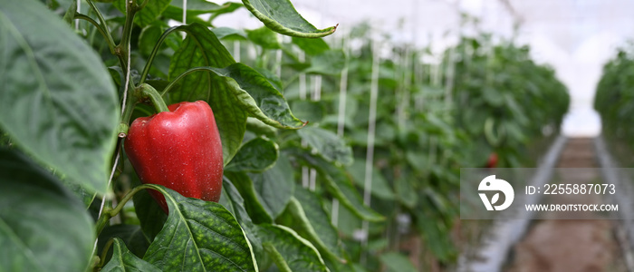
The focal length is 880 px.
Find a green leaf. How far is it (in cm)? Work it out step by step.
Position in the image: (225, 89)
Opposite edges: (177, 29), (300, 127)
Span in the image = √((300 − 177)² + (127 − 29)²) = 157 px
Physical span ≈ 13.8 cm
Depth = focal length × physical span / span in the image = 880 × 13.8 / 157 = 77.4 cm
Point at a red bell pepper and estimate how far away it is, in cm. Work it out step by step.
Position in the image: (178, 151)
Opposite edges: (140, 117), (220, 191)
Span in the image = √((220 − 140)² + (191 − 117)²) = 109 px
Physical span ≈ 8.5 cm
Depth = focal length × physical span / span in the image = 880 × 8.5 / 109 = 68.6 cm
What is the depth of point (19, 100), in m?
0.515
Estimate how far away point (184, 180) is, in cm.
70.2
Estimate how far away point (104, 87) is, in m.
0.534
